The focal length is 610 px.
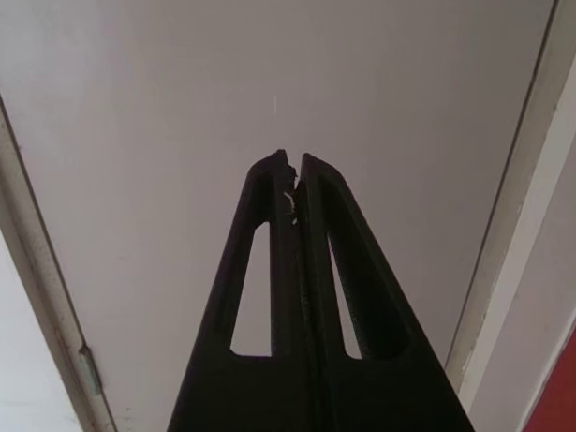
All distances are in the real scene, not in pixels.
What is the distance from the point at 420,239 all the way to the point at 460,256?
0.206 ft

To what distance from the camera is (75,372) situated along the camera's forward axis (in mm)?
847

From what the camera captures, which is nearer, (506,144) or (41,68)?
(41,68)

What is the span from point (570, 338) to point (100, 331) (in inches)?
23.71

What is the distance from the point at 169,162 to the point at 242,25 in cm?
16.6

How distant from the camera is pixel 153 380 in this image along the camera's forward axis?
88.5 centimetres

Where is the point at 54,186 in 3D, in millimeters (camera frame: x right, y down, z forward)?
(-249, -32, 630)

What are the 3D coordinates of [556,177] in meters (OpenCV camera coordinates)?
(0.270, -0.039, 0.633)

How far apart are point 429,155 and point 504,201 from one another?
0.115 metres

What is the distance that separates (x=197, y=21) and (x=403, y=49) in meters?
0.188

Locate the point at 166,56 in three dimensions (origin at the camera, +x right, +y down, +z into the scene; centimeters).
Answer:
(-11.1, -14.5, 54.1)

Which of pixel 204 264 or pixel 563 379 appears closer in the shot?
pixel 204 264

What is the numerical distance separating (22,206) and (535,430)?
76.2 centimetres

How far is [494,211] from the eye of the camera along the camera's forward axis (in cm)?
70.8

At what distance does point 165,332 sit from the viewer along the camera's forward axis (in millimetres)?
811

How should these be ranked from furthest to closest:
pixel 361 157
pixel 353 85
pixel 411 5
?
pixel 361 157, pixel 353 85, pixel 411 5

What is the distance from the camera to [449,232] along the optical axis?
2.378 feet

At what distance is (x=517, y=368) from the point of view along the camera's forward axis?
853 millimetres

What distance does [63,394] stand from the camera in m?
0.844

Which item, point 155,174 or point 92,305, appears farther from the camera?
point 92,305

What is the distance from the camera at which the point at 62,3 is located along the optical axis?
0.499 m

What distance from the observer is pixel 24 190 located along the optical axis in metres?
0.631

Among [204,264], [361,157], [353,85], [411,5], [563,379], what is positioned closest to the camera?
[411,5]
